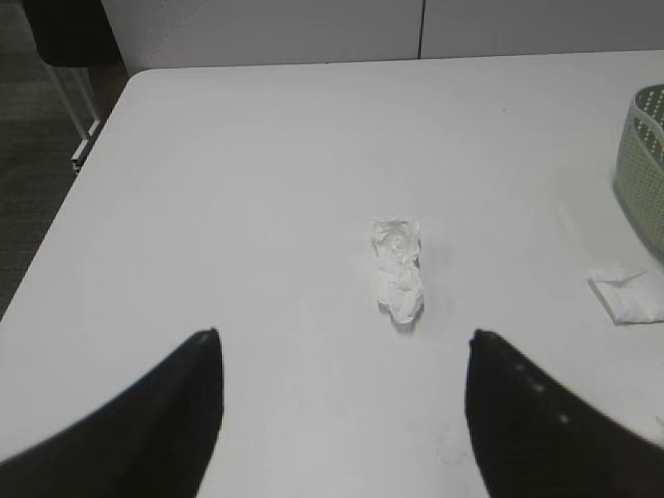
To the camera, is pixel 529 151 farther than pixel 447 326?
Yes

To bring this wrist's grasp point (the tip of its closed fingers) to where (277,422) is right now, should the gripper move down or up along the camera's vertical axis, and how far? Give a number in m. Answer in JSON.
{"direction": "down", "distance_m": 0.100}

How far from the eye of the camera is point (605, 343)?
394 mm

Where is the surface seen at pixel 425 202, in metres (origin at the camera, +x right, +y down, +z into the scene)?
(0.091, -0.032, 0.509)

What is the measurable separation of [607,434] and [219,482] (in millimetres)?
312

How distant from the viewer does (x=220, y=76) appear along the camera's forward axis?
27.34 inches

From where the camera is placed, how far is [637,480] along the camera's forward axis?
64 millimetres

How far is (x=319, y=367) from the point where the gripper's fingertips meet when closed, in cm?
27.7

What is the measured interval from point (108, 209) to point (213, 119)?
0.17 m

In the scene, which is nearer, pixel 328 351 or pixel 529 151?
pixel 328 351

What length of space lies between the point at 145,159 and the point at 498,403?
1.791 ft

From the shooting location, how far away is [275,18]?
0.67 m

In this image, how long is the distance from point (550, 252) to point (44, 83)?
6.922ft

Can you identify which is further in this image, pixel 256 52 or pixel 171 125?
pixel 256 52

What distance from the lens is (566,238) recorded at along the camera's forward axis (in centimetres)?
47.2

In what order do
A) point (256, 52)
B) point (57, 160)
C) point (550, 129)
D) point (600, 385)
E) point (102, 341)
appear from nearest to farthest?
point (600, 385), point (102, 341), point (550, 129), point (256, 52), point (57, 160)

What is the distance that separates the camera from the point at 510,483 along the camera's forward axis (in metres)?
0.09

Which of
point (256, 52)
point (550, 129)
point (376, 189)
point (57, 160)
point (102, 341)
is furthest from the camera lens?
point (57, 160)

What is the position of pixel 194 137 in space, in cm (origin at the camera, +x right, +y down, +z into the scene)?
(-16.5, -11.4, 59.8)

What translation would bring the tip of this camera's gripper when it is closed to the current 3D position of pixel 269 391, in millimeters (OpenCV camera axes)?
(-51, 83, 256)

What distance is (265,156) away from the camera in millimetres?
570

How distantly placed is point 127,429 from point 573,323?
0.40 m

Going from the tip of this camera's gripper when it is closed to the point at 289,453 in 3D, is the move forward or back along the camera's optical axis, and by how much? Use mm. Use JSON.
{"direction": "forward", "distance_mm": 225}

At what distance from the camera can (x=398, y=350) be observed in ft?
1.30

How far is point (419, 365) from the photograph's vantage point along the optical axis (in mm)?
387

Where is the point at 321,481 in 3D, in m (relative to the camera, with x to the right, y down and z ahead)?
(-0.009, 0.160, 0.332)

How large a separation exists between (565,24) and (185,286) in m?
0.59
